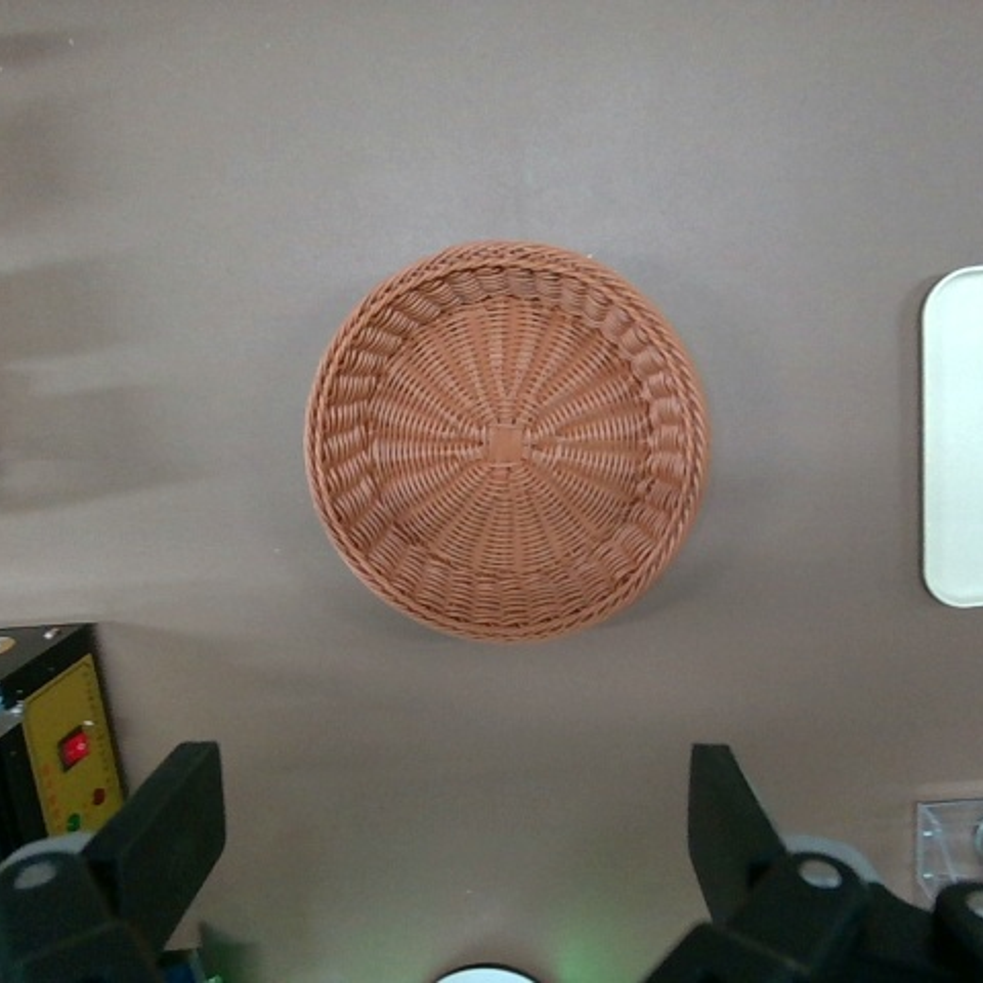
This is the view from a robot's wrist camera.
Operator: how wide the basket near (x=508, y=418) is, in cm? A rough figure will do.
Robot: 29cm
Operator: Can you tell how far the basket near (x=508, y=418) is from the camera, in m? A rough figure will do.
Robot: 0.61m
